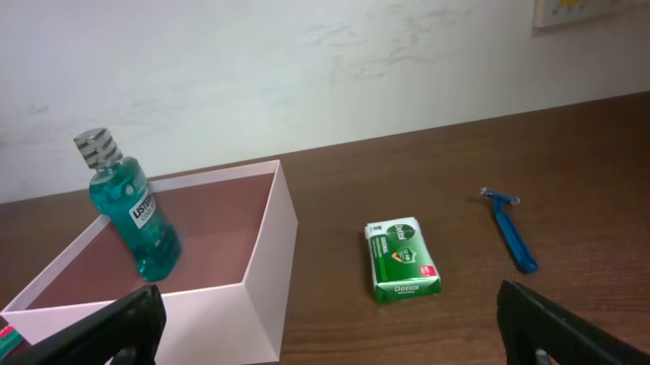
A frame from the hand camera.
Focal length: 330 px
What's the minimum gripper opening that fits around the green Dettol soap bar near column 404, row 272 (inches)? -> about 2.1 inches
What distance separates the green Dettol soap bar near column 404, row 272 from the camera (inches)? -> about 11.4 inches
From this vantage point, how far off is the bottle near column 120, row 194 (inches)? -> about 12.9 inches
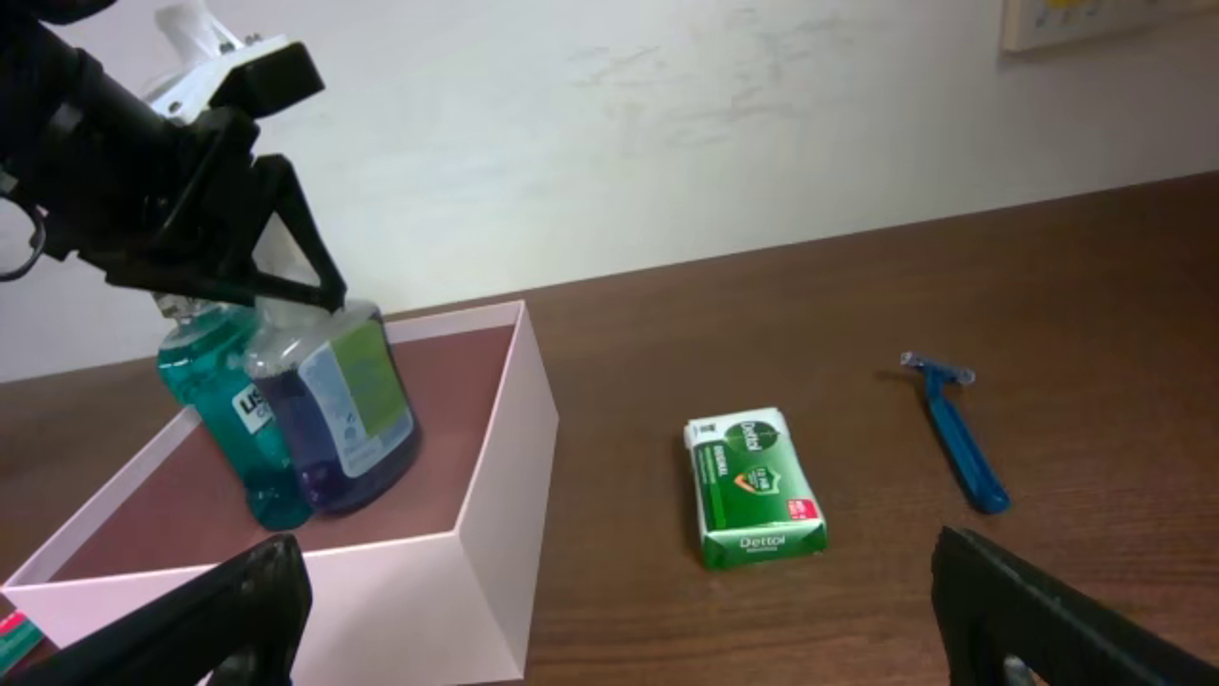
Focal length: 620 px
What distance separates the green Dettol soap bar near column 759, row 511 from the camera (inches)? -> about 11.4 inches
From this vantage point, how far off is the bottle near column 200, row 351 (inches)? -> about 12.8 inches
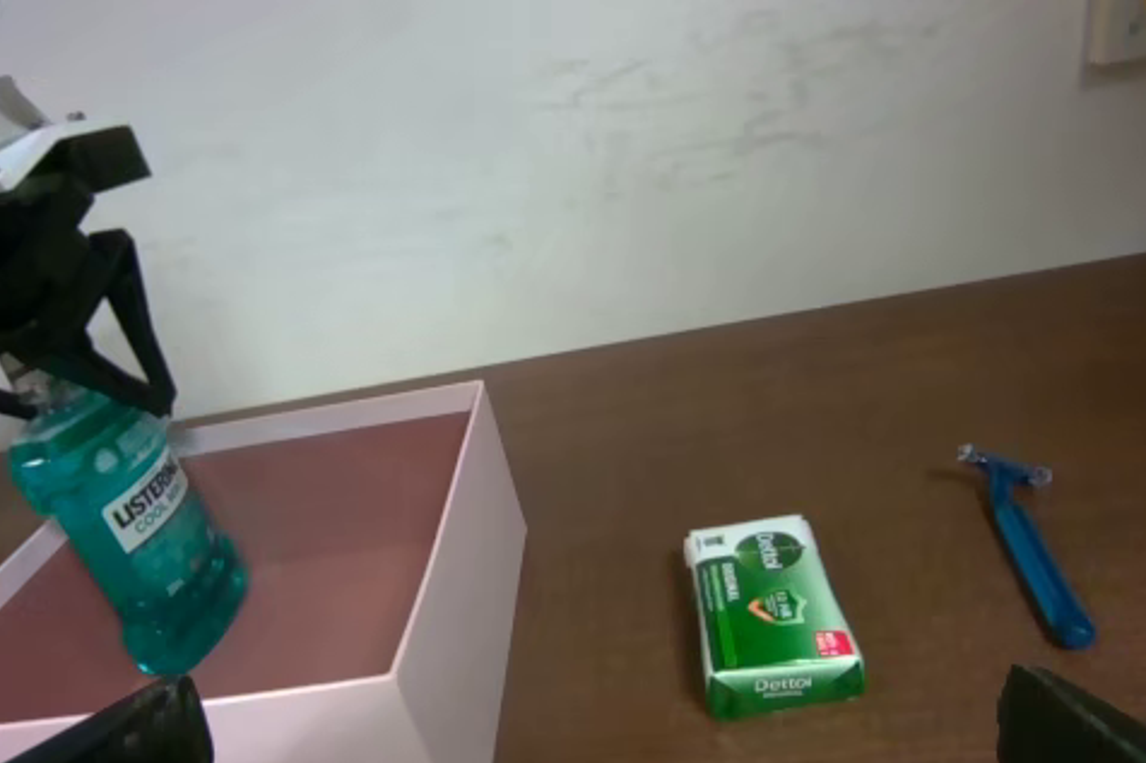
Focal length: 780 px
What distance separates the bottle near column 99, row 477 from the camera (inches)? -> about 12.9 inches
From this vantage point, how far off is the blue razor near column 1067, row 624 (inches)? -> about 11.5 inches
